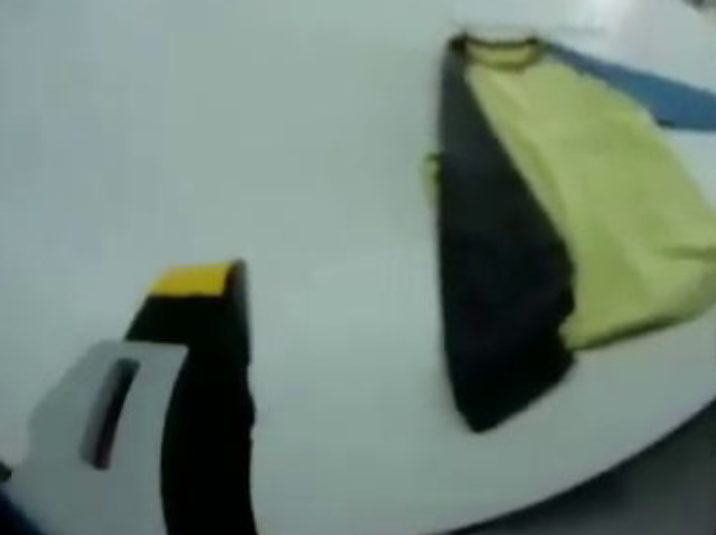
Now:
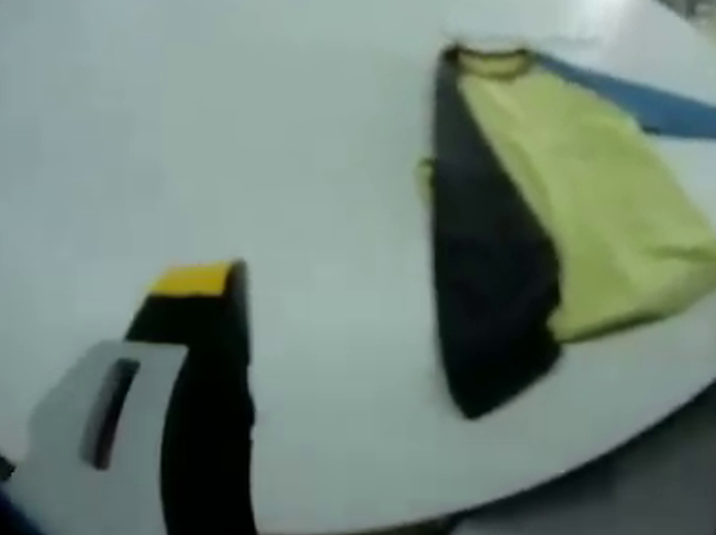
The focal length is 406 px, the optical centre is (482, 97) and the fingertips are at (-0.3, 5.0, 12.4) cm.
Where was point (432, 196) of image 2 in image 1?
[438, 193]
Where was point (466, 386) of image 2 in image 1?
[472, 397]
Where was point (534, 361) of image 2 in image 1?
[545, 371]
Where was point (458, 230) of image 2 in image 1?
[466, 227]
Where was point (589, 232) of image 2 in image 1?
[601, 230]
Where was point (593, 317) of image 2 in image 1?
[605, 323]
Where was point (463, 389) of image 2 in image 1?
[469, 401]
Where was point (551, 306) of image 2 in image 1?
[564, 312]
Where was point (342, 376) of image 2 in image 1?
[343, 384]
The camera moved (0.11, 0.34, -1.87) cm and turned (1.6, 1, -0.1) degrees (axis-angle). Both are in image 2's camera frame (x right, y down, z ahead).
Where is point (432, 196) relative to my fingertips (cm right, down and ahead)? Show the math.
Same point in image 1: (438, 193)
Lens distortion: small
Corrected for the turn = (438, 193) rotated by (-1.6, -1, 0.1) degrees = (430, 205)
Shift in y = 205 − 196 = 9 px, too small to triangulate
Estimated depth ≈ 35.3 cm
Right of the camera ≈ -4.5 cm
Down from the camera ≈ 8.8 cm
Offset = (right, down, depth) − fingertips = (-4.5, 8.8, 35.3) − (-0.3, 5.0, 12.4) = (-4.2, 3.8, 22.9) cm
Would the fingertips close on that exact spot? no
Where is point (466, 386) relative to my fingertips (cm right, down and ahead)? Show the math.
Same point in image 1: (472, 397)
Lens distortion: too large to triangulate
Estimated depth ≈ 21.8 cm
Right of the camera ≈ -1.1 cm
Down from the camera ≈ 19.1 cm
Offset = (right, down, depth) − fingertips = (-1.1, 19.1, 21.8) − (-0.3, 5.0, 12.4) = (-0.8, 14.1, 9.4) cm
Would the fingertips close on that exact spot? no
